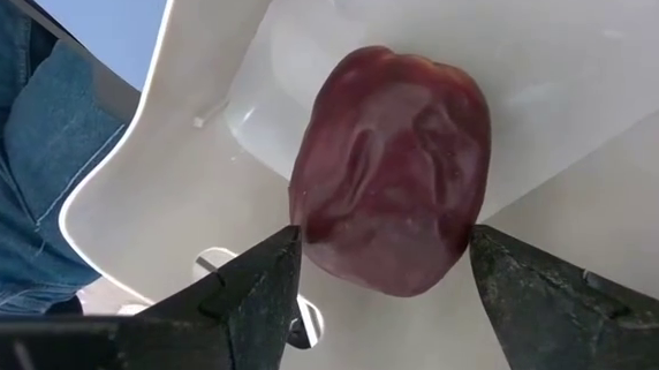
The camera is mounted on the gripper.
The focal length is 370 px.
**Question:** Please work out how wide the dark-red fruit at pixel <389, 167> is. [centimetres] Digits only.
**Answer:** 5.9

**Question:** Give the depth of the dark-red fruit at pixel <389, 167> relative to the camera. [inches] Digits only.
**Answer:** 4.3

